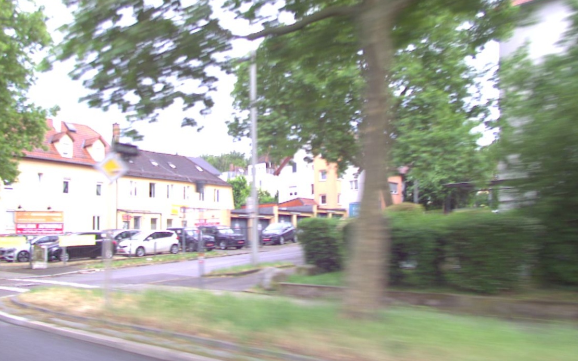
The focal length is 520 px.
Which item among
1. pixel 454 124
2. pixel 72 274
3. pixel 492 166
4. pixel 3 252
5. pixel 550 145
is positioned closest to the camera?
pixel 550 145

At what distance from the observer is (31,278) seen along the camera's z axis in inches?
822

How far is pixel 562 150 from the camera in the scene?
34.4 feet

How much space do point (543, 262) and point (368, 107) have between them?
6.35 metres

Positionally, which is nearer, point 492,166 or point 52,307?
point 52,307

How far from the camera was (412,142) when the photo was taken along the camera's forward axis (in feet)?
72.3

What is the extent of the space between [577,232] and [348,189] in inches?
1940

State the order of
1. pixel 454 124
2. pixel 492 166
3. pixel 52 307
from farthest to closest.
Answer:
1. pixel 454 124
2. pixel 492 166
3. pixel 52 307

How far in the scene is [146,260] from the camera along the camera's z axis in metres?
28.8

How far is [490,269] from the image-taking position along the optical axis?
10.7 metres

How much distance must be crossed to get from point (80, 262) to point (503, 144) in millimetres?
23030

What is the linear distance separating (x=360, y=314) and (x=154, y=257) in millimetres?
23029

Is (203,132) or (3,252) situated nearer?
(203,132)

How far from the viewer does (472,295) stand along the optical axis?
36.0 ft

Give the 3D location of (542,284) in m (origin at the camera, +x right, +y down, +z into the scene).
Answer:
(5.27, 2.12, 11.21)

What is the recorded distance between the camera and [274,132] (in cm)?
2424

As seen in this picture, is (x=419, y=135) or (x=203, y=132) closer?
(x=203, y=132)

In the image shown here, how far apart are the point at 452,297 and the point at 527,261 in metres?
1.56

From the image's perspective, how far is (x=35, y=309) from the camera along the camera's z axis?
8.90 m

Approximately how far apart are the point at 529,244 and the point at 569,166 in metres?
1.59

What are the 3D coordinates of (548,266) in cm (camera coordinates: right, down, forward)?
(520, 172, 1086)

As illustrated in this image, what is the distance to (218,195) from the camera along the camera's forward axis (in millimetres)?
61656

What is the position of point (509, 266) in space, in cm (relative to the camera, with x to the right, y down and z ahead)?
(428, 166, 1048)
